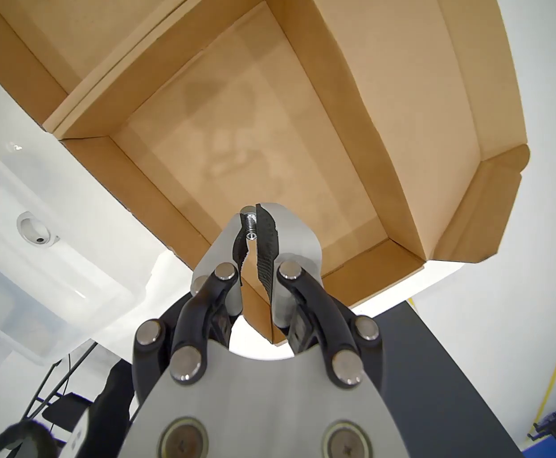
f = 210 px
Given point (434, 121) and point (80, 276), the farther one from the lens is point (80, 276).
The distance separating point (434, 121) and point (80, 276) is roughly 48.2 centimetres.
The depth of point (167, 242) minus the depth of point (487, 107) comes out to -6.7 centimetres.
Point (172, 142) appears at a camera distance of 21.9 centimetres.
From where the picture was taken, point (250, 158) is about 23.6 centimetres away.
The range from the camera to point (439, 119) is 22.7 centimetres.
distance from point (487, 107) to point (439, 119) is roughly 12.1 centimetres
